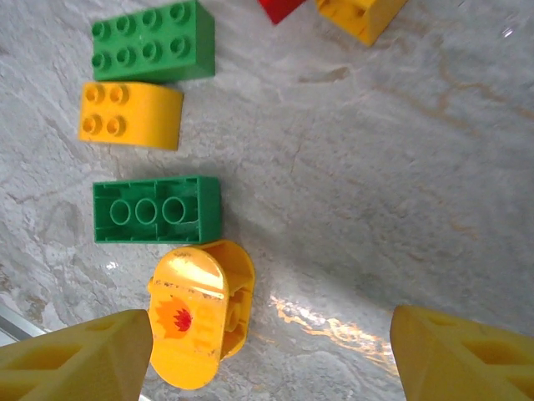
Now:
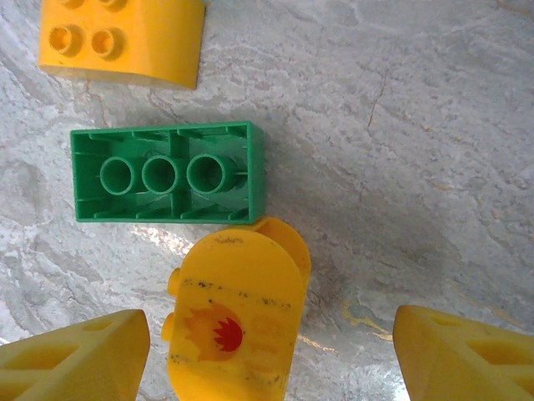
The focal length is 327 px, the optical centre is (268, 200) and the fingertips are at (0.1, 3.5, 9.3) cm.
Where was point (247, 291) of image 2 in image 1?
[193, 289]
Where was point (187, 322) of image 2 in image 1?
[157, 310]
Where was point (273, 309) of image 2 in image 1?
[209, 301]
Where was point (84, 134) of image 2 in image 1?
[101, 185]
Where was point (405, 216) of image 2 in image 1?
[319, 239]
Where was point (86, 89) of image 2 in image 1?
[108, 152]
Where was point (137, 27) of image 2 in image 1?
[134, 115]
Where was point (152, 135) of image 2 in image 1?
[143, 184]
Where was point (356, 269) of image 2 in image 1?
[287, 279]
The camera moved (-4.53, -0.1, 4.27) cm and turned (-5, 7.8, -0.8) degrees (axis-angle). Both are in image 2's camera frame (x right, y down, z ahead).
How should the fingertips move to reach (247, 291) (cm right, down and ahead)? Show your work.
In image 1: (193, 289)
Lens distortion: small
With the camera's turn undone = (193, 289) rotated by (5, -7.8, 0.8) degrees = (145, 261)
Shift in x = 145 - 247 = -102 px
Pixels from centre = 145 - 268 = -123 px
Depth = (focal length * move right - pixels from centre * move ahead) / shift = (327 * (-4.53) - (-123) * 4.27) / (-102) = (-1481.31 - (-525.21)) / (-102) = -956.1 / (-102) = 9.4 cm
Right of the camera = (x - centre x) * depth / focal length = (247 - 268) * 9.4 / 327 = -0.6 cm
Down from the camera = (y - centre y) * depth / focal length = (291 - 200) * 9.4 / 327 = 2.6 cm
Offset = (right, down, depth) - fingertips = (-0.6, 2.6, 9.4) - (0.1, 3.5, 9.3) = (-0.7, -0.9, 0.1) cm
If I closed now, would that point be between the fingertips? yes
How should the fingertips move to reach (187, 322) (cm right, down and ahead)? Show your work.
In image 1: (157, 310)
Lens distortion: small
With the camera's turn undone = (157, 310) rotated by (5, -7.8, 0.8) degrees = (107, 282)
Shift in x = 107 - 187 = -80 px
Pixels from centre = 107 - 268 = -161 px
Depth = (focal length * move right - pixels from centre * move ahead) / shift = (327 * (-4.53) - (-161) * 4.27) / (-80) = (-1481.31 - (-687.47)) / (-80) = -793.84 / (-80) = 9.9 cm
Right of the camera = (x - centre x) * depth / focal length = (187 - 268) * 9.9 / 327 = -2.5 cm
Down from the camera = (y - centre y) * depth / focal length = (322 - 200) * 9.9 / 327 = 3.7 cm
Offset = (right, down, depth) - fingertips = (-2.5, 3.7, 9.9) - (0.1, 3.5, 9.3) = (-2.6, 0.2, 0.6) cm
If I closed now, would that point be between the fingertips? maybe
